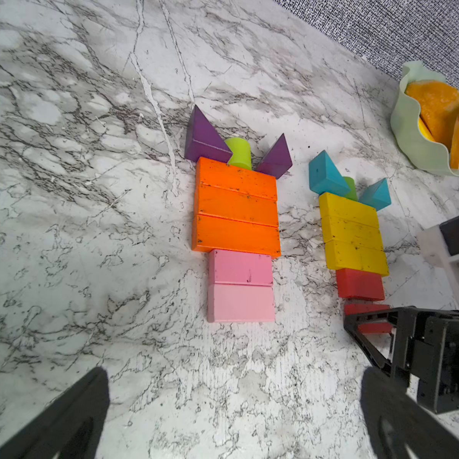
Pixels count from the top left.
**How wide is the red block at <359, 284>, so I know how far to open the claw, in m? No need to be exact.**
0.03 meters

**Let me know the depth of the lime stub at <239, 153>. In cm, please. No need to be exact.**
27 centimeters

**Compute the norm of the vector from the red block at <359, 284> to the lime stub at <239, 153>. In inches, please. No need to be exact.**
8 inches

